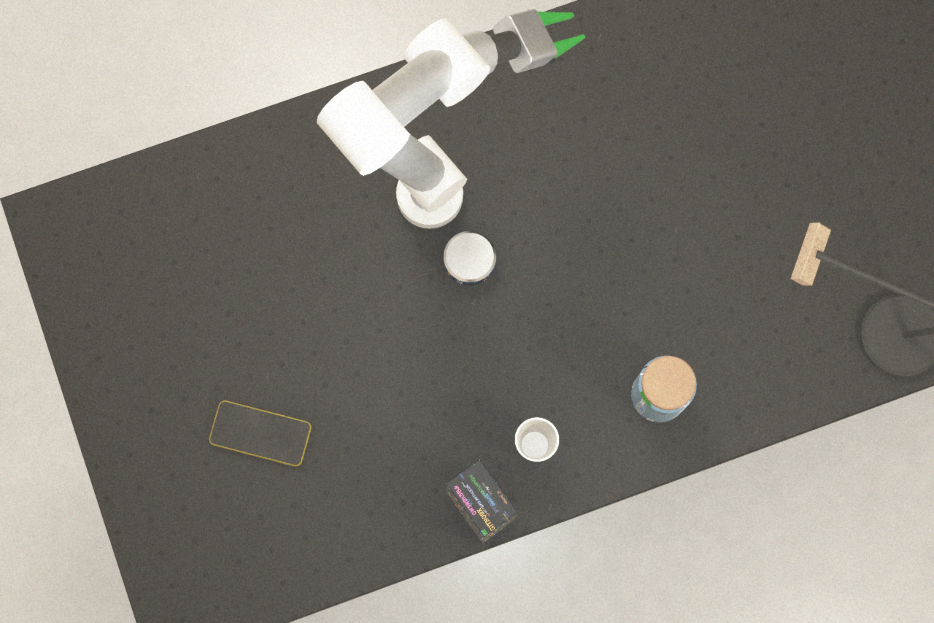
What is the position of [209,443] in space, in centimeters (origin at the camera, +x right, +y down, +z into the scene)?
(-41.0, 21.1, 268.3)

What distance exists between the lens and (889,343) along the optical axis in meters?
2.705

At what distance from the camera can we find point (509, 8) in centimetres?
365.4

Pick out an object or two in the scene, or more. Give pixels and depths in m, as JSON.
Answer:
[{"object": "jar", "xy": [663, 389], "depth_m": 2.568}, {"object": "box", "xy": [481, 501], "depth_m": 2.504}]

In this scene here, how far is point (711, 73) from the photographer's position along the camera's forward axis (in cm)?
280.9

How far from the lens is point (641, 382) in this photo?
2.579 metres

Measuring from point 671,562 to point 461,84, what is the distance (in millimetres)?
1464

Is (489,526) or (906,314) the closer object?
(489,526)

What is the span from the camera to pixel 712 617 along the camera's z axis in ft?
11.177

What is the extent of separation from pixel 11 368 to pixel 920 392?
189.1 centimetres

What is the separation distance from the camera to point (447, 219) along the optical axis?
272.5 centimetres

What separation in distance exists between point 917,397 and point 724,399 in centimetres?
95.1

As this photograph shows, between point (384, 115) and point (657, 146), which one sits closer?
point (384, 115)

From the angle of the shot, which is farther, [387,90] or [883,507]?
[883,507]

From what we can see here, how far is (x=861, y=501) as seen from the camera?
11.333 ft

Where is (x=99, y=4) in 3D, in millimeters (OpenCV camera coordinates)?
(-797, -668, 3649)

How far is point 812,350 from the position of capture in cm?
272.0

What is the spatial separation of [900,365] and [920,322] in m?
0.078
